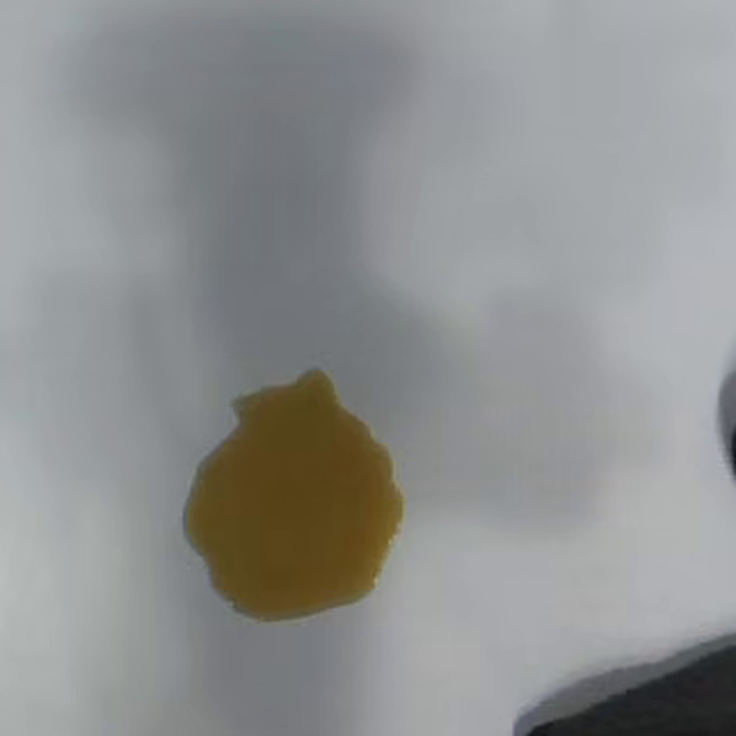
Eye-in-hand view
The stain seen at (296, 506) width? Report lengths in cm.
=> 6.3 cm
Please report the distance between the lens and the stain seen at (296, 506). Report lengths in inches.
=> Roughly 12.9 in.
